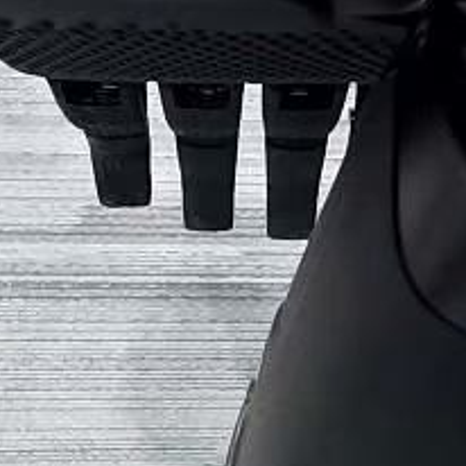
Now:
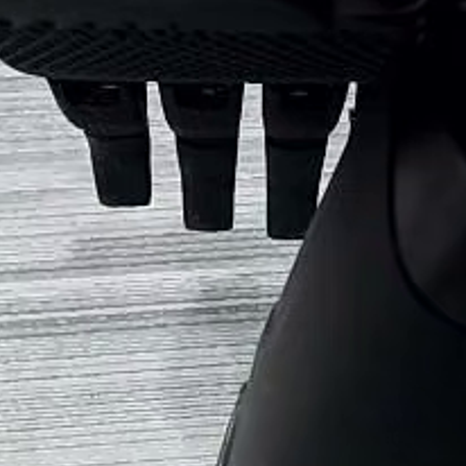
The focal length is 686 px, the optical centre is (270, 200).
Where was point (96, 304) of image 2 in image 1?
[100, 271]
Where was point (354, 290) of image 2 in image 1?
on the gripper
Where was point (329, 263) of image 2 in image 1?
on the gripper
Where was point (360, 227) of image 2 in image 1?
on the gripper
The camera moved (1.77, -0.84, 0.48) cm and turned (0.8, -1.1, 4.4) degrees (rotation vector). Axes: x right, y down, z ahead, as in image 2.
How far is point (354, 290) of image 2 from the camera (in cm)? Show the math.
Same point in image 1: it moves with the camera, so can't triangulate
Depth ≈ 6.4 cm
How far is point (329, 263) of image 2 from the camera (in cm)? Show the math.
Same point in image 1: it moves with the camera, so can't triangulate
Depth ≈ 6.7 cm
